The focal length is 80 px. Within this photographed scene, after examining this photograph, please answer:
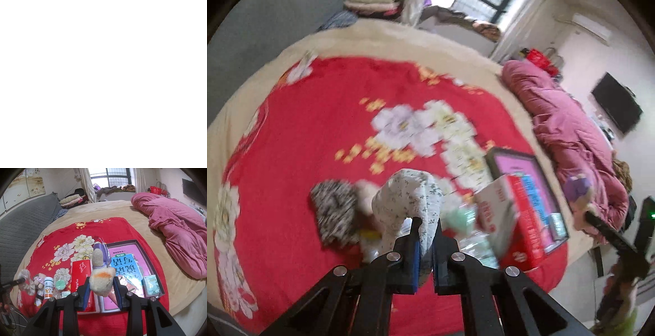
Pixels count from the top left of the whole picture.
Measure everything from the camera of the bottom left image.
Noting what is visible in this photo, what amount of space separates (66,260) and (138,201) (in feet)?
3.157

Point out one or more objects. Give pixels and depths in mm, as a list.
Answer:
- cream plush toy [102, 282]: 107 mm

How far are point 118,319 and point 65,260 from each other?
14.98 inches

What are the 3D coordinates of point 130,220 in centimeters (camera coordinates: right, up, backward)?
(25.9, 35.1, -63.5)

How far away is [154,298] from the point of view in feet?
0.209

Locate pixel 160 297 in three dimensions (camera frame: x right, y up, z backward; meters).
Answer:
(0.189, -0.128, -0.188)

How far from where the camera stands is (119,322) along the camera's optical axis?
0.188 metres

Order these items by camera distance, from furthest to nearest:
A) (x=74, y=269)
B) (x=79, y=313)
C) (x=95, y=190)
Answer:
1. (x=95, y=190)
2. (x=74, y=269)
3. (x=79, y=313)

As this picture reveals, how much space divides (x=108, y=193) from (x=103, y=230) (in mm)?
2507

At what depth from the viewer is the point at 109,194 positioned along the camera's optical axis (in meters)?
2.076

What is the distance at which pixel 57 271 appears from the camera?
0.359 metres

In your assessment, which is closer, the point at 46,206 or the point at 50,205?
the point at 46,206

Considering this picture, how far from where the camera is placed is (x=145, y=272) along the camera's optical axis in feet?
0.947

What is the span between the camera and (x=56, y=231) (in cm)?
63.9

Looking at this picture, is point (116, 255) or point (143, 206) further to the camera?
point (143, 206)

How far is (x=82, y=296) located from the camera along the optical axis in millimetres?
76

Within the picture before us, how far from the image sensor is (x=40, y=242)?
0.618 metres

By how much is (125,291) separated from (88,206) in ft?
4.991
